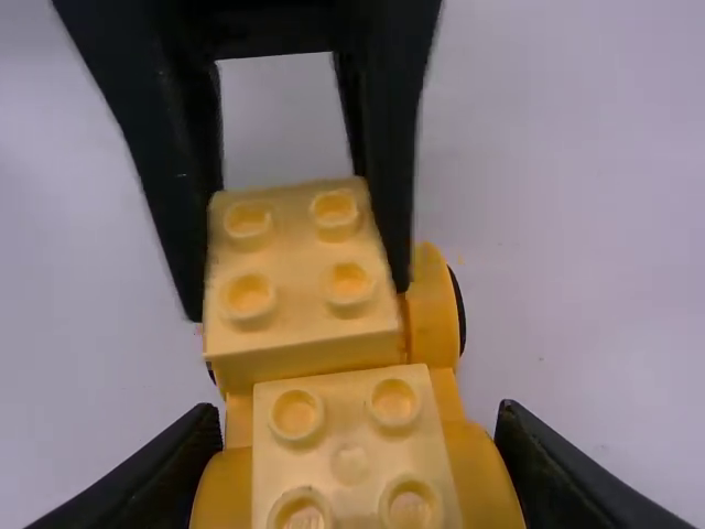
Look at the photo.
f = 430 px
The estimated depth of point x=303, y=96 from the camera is 19.7 centimetres.
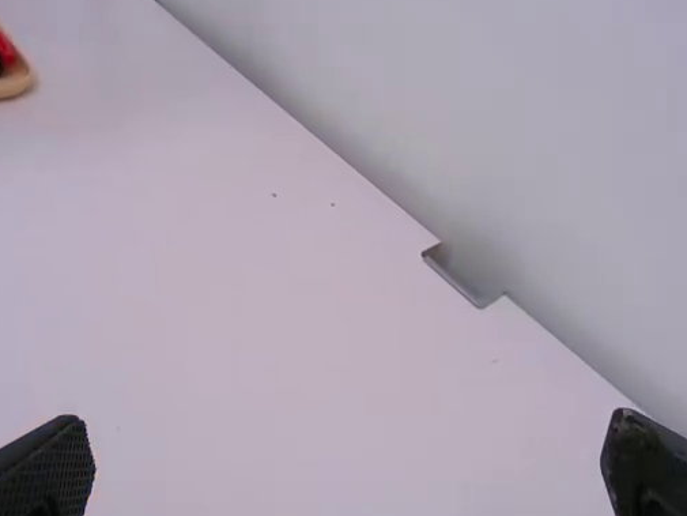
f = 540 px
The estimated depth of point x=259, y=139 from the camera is 49.3 centimetres.
